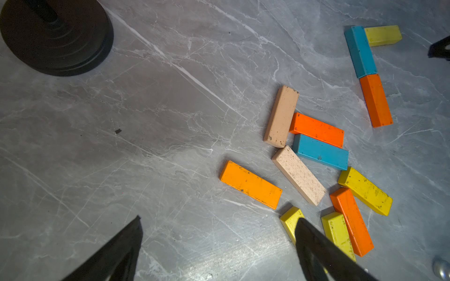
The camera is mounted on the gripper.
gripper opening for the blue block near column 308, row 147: 3 cm
